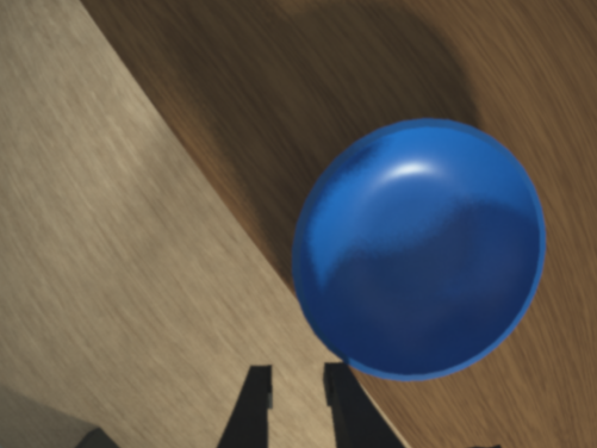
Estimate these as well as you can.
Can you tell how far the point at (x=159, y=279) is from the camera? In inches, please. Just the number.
36.1
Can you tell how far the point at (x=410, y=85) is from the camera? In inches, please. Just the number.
5.5
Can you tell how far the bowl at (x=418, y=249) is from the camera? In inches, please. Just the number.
5.8
